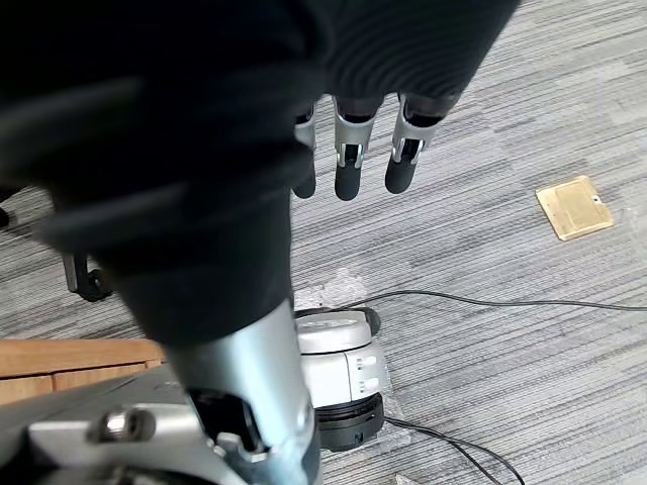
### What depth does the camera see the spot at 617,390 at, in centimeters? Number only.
57.1

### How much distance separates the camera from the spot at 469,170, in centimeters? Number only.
70.5

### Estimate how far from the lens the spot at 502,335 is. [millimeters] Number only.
617

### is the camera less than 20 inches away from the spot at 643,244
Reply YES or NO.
NO

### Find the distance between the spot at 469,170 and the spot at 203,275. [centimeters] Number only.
75.8

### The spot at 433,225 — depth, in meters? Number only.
0.685

